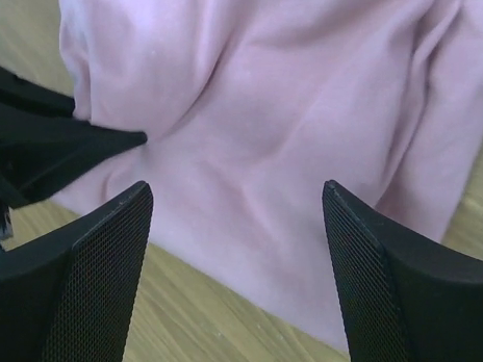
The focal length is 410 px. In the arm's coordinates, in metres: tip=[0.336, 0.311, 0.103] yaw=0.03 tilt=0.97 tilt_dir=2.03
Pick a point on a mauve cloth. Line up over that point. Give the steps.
Mauve cloth: at (339, 34)
Where the gripper would land: (308, 170)
Error right in the image ≈ 0.016 m
Error up in the image ≈ 0.067 m
Image right, in the arm's axes = (cos(yaw), sin(yaw)) = (cos(0.03), sin(0.03)) = (1.000, 0.030)
Image up, in the arm's axes = (-sin(yaw), cos(yaw)) = (-0.030, 1.000)
Move = error right × image right + error up × image up = 0.016 × (1.000, 0.030) + 0.067 × (-0.030, 1.000) = (0.014, 0.067) m
Target = tip + move = (0.336, 0.311) + (0.014, 0.067) = (0.350, 0.378) m
Distance to move = √(0.014² + 0.067²) = 0.068 m
Lined up already (within 0.02 m)? 0.068 ≥ 0.02, so no
